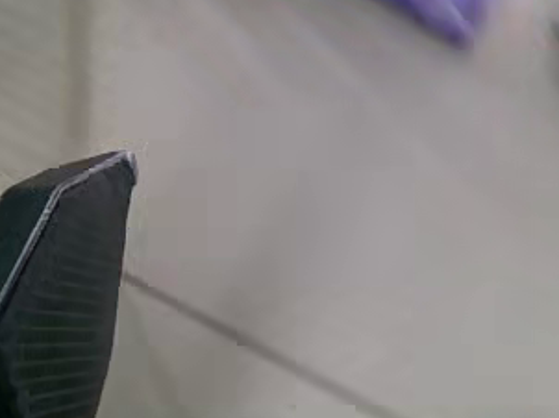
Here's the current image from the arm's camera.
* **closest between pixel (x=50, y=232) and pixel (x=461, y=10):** pixel (x=50, y=232)
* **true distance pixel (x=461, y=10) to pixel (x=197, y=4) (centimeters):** 16.6
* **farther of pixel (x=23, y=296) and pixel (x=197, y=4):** pixel (x=197, y=4)
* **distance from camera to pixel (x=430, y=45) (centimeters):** 46.4
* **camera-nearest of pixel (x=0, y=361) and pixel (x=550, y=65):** pixel (x=0, y=361)
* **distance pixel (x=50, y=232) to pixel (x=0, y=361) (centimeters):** 1.6
